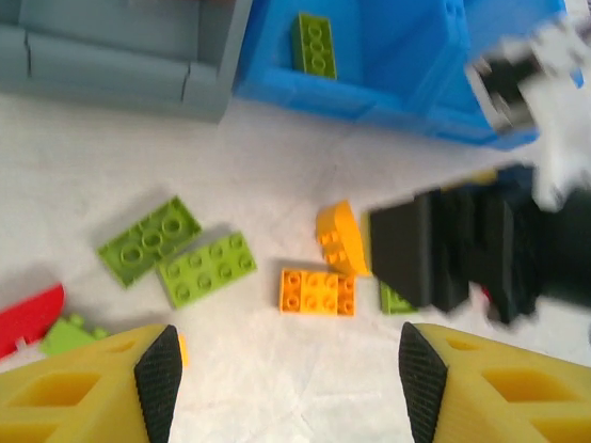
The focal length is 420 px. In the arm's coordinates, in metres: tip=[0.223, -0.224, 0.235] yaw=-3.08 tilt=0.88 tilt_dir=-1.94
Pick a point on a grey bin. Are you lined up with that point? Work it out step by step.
Grey bin: pixel (100, 68)
Going straight down, the gripper lands at: (140, 336)
Gap right in the image ≈ -0.047 m
Gap up in the image ≈ 0.156 m
Image right, in the arm's axes = (cos(yaw), sin(yaw)) = (cos(-3.08), sin(-3.08)) = (-0.998, -0.062)
Image up, in the arm's axes = (-sin(yaw), cos(yaw)) = (0.062, -0.998)
Move = gap right × image right + gap up × image up = -0.047 × (-0.998, -0.062) + 0.156 × (0.062, -0.998) = (0.057, -0.153) m
Target = tip + move = (0.223, -0.224) + (0.057, -0.153) = (0.280, -0.377) m
Distance to move = √(0.057² + (-0.153)²) = 0.163 m
Lined up (within 0.02 m)? 0.163 ≥ 0.02, so no
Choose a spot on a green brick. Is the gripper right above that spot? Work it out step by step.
Green brick: pixel (315, 46)
Going straight down, the gripper lands at: (140, 336)
Gap right in the image ≈ 0.121 m
Gap up in the image ≈ 0.244 m
Image right, in the arm's axes = (cos(yaw), sin(yaw)) = (cos(-3.08), sin(-3.08)) = (-0.998, -0.062)
Image up, in the arm's axes = (-sin(yaw), cos(yaw)) = (0.062, -0.998)
Move = gap right × image right + gap up × image up = 0.121 × (-0.998, -0.062) + 0.244 × (0.062, -0.998) = (-0.106, -0.251) m
Target = tip + move = (0.223, -0.224) + (-0.106, -0.251) = (0.117, -0.475) m
Distance to move = √((-0.106)² + (-0.251)²) = 0.272 m
Lined up (within 0.02 m)? 0.272 ≥ 0.02, so no
